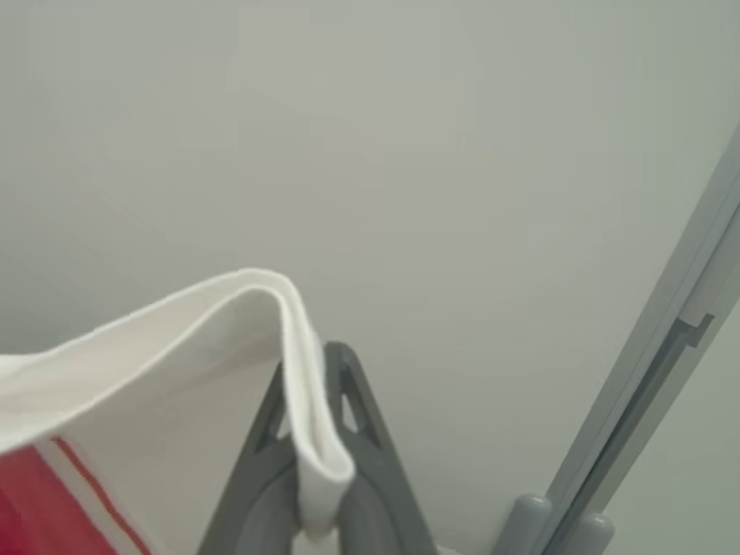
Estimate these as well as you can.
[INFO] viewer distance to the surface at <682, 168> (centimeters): 50.5
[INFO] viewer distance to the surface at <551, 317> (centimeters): 57.5
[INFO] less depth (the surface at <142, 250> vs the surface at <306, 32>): surface at <306, 32>
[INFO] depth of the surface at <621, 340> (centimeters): 57.1
